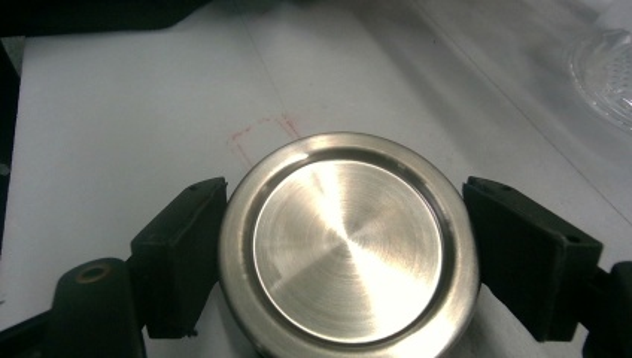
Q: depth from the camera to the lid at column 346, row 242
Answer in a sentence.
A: It's 90mm away.
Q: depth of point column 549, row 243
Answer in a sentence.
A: It's 62mm away.
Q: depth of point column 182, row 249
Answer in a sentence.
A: It's 65mm away.
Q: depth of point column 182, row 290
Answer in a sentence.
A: It's 64mm away.
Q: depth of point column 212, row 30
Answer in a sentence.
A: It's 164mm away.
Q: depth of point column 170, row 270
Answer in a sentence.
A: It's 61mm away.
